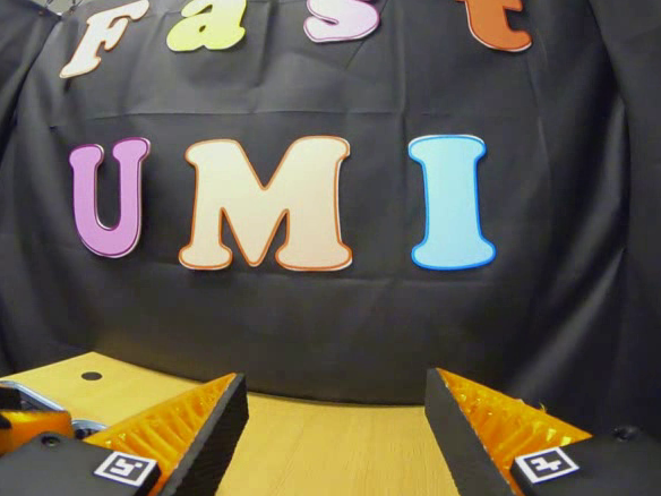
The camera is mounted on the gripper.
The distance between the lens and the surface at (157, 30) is 76.7 cm.
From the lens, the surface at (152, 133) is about 74.8 cm away.
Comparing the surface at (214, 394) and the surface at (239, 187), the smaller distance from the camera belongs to the surface at (214, 394).
